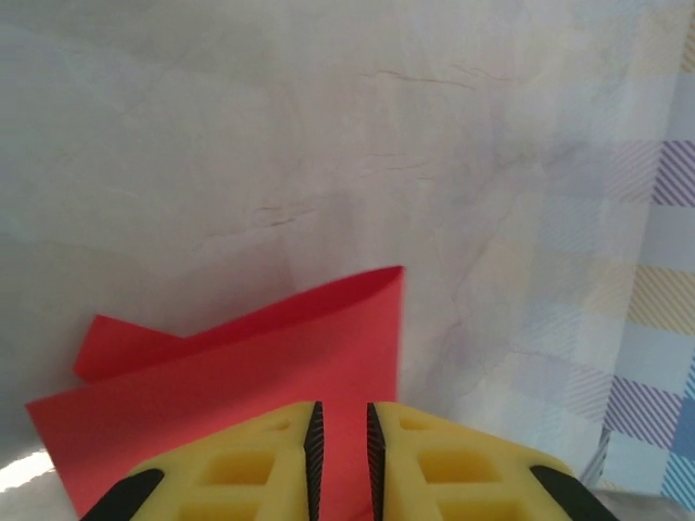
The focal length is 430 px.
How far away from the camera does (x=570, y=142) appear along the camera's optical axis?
28.4cm

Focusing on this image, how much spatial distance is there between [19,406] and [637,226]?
604 millimetres

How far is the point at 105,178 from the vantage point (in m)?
0.087

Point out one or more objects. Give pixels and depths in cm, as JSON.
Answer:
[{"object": "red paper sheet", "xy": [251, 364], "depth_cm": 11.8}]

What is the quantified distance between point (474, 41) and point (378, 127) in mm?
70

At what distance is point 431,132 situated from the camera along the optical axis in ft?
0.546

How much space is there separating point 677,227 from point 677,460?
1.084 ft

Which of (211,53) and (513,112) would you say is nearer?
(211,53)

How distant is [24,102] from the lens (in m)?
0.075

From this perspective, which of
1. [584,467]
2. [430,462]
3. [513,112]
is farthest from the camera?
[584,467]

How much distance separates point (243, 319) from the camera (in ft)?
0.388

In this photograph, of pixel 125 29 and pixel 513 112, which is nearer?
pixel 125 29

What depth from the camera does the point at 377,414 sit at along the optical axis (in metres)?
0.081

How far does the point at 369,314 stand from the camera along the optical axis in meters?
0.151

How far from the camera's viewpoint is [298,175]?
0.123m

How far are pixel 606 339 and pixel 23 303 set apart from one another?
1.874ft

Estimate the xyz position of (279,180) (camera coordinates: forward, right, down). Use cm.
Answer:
(11.9, -1.7, -2.3)

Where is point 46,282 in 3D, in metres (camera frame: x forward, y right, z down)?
(0.083, -0.058, 0.004)
